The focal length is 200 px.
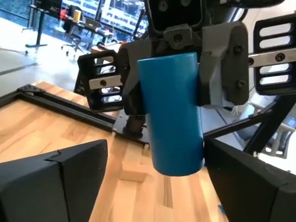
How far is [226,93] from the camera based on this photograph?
148 mm

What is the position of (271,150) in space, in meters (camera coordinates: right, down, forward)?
(1.355, 0.438, 2.258)

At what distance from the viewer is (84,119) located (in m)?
0.606

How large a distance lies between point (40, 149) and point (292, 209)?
0.477m

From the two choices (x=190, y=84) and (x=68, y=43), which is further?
(x=68, y=43)

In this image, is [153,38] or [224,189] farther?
[153,38]

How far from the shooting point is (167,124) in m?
0.098

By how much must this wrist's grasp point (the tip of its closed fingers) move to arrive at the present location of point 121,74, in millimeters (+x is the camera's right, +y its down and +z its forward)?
(-28, -53, 70)

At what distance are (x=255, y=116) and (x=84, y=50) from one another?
4.238 meters

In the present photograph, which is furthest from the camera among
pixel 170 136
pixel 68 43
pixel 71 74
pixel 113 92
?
pixel 68 43

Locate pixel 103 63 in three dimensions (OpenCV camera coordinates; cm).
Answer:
(-4.2, -4.5, 18.6)

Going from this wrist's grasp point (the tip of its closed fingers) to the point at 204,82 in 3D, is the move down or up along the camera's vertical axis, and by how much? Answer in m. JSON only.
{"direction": "up", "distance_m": 0.033}

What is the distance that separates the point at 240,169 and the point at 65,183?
0.203 ft

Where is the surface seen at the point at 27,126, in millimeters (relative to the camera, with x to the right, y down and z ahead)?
(-306, 40, 486)

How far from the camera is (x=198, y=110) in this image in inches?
4.05

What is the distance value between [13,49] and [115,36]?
71.82 inches

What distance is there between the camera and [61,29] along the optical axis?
13.529 ft

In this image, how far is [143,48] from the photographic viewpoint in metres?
0.153

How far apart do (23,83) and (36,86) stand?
216.9cm

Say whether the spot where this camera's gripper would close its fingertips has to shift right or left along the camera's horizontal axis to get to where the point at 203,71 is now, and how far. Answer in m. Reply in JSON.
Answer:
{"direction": "right", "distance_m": 0.024}

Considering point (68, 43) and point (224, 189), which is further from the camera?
point (68, 43)

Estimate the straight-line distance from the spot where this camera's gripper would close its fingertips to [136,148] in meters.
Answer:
0.489

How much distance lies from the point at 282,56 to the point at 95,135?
497 millimetres

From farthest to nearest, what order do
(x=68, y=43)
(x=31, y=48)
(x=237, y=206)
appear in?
(x=68, y=43) > (x=31, y=48) > (x=237, y=206)

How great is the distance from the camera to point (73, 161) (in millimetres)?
68

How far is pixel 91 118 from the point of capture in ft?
2.016

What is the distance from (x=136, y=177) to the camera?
0.461m
